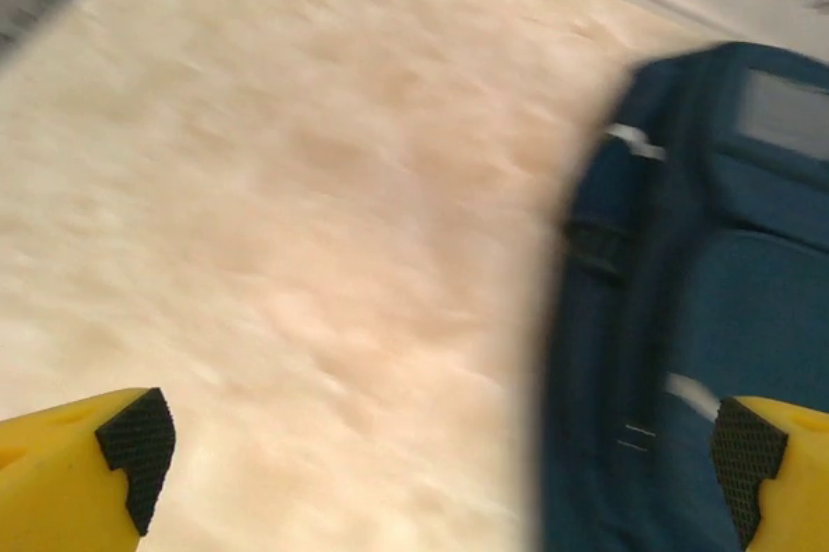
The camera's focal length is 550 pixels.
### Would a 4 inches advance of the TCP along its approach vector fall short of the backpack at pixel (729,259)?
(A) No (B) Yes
B

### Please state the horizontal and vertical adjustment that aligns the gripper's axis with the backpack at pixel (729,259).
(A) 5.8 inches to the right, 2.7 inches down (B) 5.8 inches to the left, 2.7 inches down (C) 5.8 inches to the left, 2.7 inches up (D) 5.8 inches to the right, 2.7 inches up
A

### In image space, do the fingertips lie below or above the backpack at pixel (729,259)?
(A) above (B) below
B

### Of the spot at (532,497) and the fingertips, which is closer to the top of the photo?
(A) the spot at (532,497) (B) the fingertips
B

